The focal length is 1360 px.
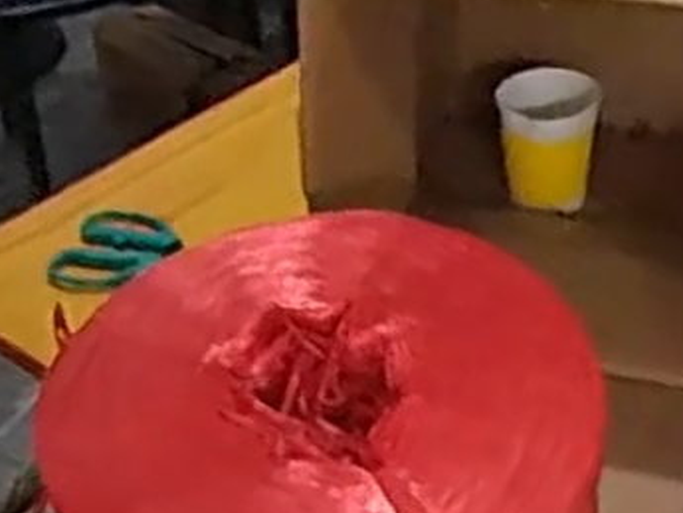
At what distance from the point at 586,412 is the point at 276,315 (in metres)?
0.169

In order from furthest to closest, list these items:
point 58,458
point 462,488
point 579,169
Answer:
point 579,169 > point 58,458 > point 462,488

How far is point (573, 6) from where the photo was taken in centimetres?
101.2

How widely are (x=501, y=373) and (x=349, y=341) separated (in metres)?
0.083

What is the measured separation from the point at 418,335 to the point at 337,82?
7.92 inches

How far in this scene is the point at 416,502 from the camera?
0.577 metres

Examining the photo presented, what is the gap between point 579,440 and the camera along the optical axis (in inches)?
23.64

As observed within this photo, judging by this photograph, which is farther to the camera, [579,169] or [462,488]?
[579,169]

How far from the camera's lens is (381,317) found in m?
0.685

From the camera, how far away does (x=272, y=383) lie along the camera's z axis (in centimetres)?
68.3

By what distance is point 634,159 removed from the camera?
1.020 m

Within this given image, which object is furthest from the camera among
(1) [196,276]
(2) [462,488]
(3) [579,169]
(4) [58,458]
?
(3) [579,169]

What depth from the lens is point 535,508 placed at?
0.568 meters

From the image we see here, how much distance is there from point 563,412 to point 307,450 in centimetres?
11.6

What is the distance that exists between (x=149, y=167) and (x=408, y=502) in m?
0.611

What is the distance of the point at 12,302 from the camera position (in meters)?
1.003

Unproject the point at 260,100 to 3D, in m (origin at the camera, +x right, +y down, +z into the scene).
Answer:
(-0.071, -0.136, 1.194)

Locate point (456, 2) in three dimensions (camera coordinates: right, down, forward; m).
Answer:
(0.084, -0.185, 1.009)

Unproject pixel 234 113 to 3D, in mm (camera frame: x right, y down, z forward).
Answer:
(-92, -123, 1182)

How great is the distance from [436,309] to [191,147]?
1.679ft

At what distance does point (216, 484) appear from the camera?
602mm

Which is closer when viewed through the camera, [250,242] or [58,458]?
[58,458]

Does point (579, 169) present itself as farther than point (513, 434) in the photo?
Yes
